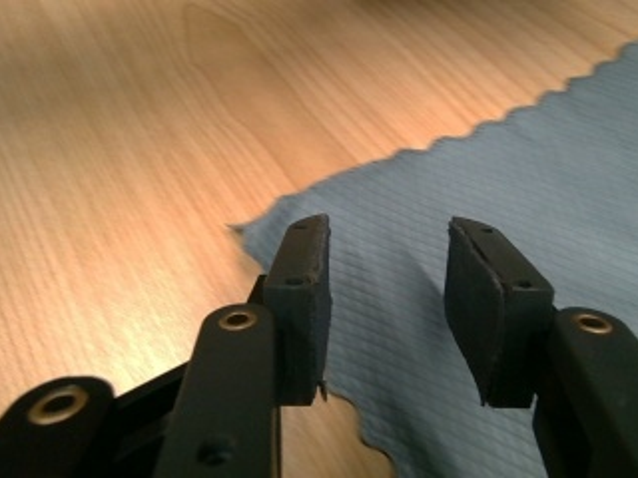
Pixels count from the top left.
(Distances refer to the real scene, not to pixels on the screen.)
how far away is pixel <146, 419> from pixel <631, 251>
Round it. 12 cm
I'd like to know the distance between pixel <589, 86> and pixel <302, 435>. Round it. 15 cm
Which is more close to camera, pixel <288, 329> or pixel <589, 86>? Pixel <288, 329>
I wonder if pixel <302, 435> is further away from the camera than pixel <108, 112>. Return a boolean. False
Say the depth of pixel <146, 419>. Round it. 7 cm
